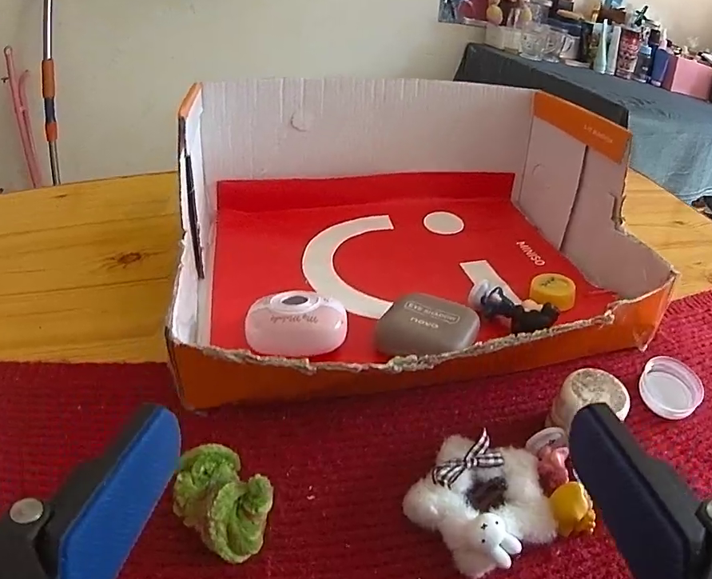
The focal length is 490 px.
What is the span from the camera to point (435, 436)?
0.718ft

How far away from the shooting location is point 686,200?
90.1 cm

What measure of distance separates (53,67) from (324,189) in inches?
41.27

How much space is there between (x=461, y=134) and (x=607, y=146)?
131 millimetres

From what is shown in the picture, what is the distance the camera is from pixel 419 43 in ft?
4.096

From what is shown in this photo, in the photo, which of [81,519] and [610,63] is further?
[610,63]

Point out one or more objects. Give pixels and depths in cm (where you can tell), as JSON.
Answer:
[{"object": "white plush", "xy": [480, 494], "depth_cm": 18.1}, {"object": "box", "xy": [413, 379]}]

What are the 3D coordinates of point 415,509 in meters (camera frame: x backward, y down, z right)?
(-0.176, 0.085, 0.023)

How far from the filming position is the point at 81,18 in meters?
0.966

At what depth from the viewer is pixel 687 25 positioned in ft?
4.357

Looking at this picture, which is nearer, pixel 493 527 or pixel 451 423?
pixel 493 527

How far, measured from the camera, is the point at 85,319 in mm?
275

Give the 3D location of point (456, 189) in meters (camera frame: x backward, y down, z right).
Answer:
(-0.411, -0.086, 0.087)

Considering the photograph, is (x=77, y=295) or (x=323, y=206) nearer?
(x=77, y=295)

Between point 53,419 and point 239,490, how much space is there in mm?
116

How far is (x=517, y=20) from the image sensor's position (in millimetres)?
1150

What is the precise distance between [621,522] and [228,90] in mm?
348

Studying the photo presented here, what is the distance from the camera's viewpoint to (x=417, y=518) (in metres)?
0.175
